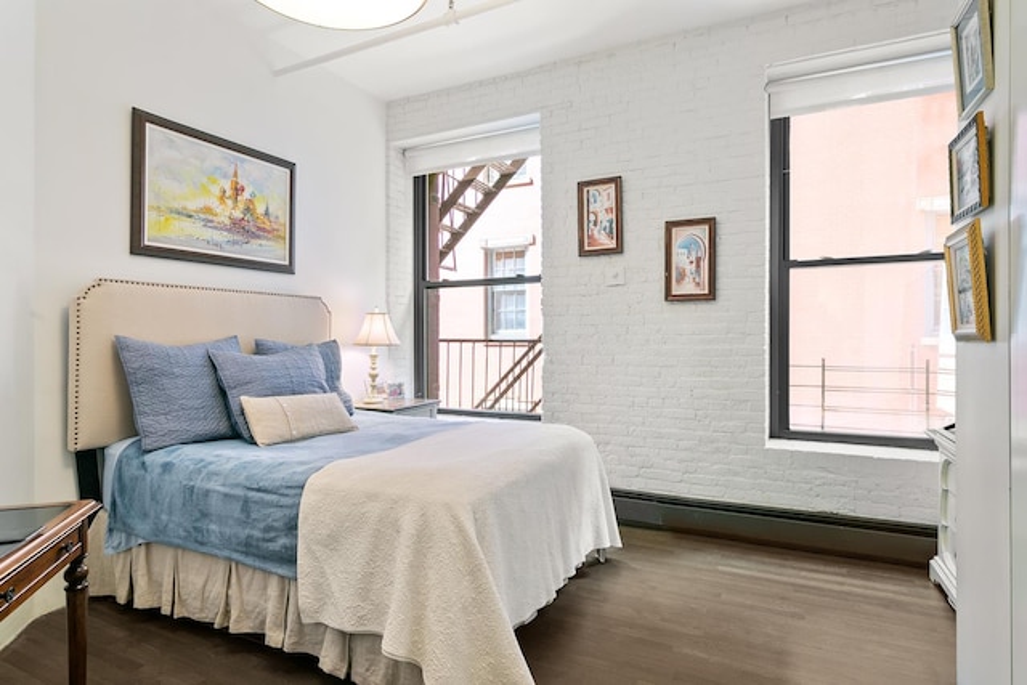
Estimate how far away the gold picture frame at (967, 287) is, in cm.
150.3
